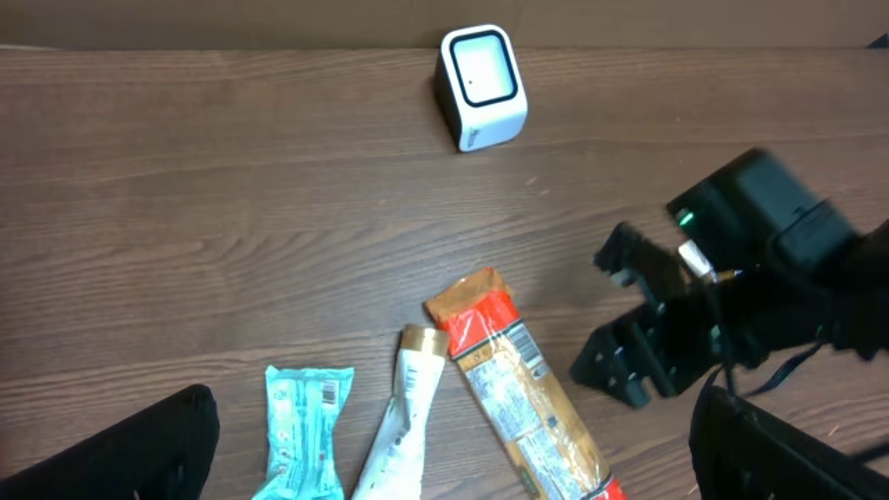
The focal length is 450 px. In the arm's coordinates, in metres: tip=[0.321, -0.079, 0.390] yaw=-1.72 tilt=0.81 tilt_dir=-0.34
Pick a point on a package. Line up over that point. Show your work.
Package: pixel (560, 464)
Going straight down, the gripper lands at: (369, 408)
Error right in the image: about 0.193 m
Error up in the image: about -0.054 m
Image right, in the arm's axes = (cos(yaw), sin(yaw)) = (cos(-1.72), sin(-1.72)) = (-0.149, -0.989)
Image up, in the arm's axes = (-sin(yaw), cos(yaw)) = (0.989, -0.149)
Move = error right * image right + error up * image up = 0.193 * (-0.149, -0.989) + (-0.054) * (0.989, -0.149) = (-0.082, -0.183) m
Target = tip + move = (0.321, -0.079) + (-0.082, -0.183) = (0.239, -0.262) m
Distance to move = sqrt((-0.082)^2 + (-0.183)^2) = 0.201 m
Lined up before moving (within 0.02 m)? 0.201 >= 0.02, so no
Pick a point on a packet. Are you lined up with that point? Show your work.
Packet: pixel (391, 479)
Going straight down, the gripper lands at: (369, 408)
Error right in the image: about 0.023 m
Error up in the image: about -0.065 m
Image right, in the arm's axes = (cos(yaw), sin(yaw)) = (cos(-1.72), sin(-1.72)) = (-0.149, -0.989)
Image up, in the arm's axes = (-sin(yaw), cos(yaw)) = (0.989, -0.149)
Move = error right * image right + error up * image up = 0.023 * (-0.149, -0.989) + (-0.065) * (0.989, -0.149) = (-0.068, -0.013) m
Target = tip + move = (0.321, -0.079) + (-0.068, -0.013) = (0.253, -0.092) m
Distance to move = sqrt((-0.068)^2 + (-0.013)^2) = 0.069 m
Lined up (within 0.02 m)? 0.069 >= 0.02, so no
